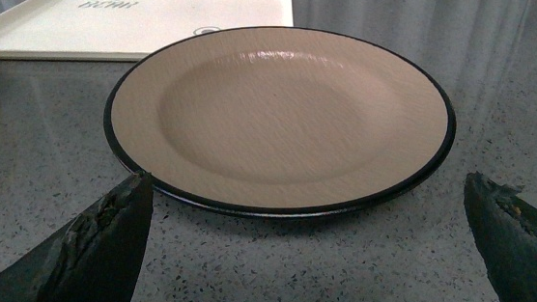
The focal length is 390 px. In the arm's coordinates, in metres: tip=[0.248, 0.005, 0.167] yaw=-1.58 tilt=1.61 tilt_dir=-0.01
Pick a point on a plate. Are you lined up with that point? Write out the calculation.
Plate: pixel (271, 122)
Where the gripper would land, going straight down: below the image
Error right in the image ≈ -0.010 m
Error up in the image ≈ 0.166 m
Image right, in the arm's axes = (cos(yaw), sin(yaw)) = (cos(-1.58), sin(-1.58)) = (-0.009, -1.000)
Image up, in the arm's axes = (-sin(yaw), cos(yaw)) = (1.000, -0.009)
Move = error right × image right + error up × image up = -0.010 × (-0.009, -1.000) + 0.166 × (1.000, -0.009) = (0.166, 0.009) m
Goal = tip + move = (0.248, 0.005) + (0.166, 0.009) = (0.414, 0.014) m
Distance to move = √(0.166² + 0.009²) = 0.166 m
Lined up (within 0.02 m)? 0.166 ≥ 0.02, so no
